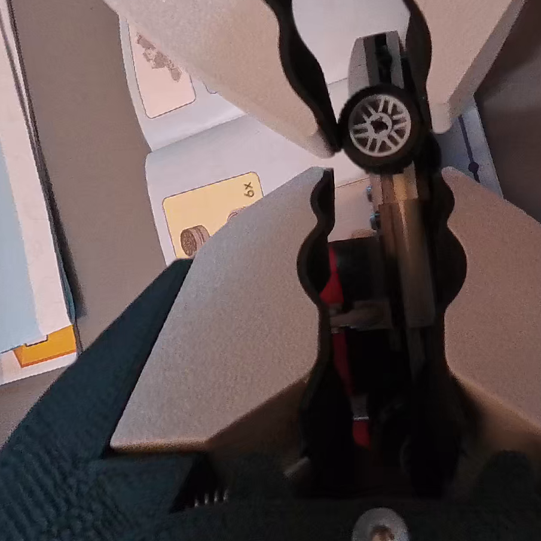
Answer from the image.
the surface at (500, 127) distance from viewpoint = 0.137 m
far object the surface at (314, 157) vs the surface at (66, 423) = the surface at (314, 157)
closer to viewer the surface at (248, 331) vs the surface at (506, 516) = the surface at (506, 516)
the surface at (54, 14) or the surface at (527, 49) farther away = the surface at (54, 14)
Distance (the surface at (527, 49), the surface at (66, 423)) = 0.150 m
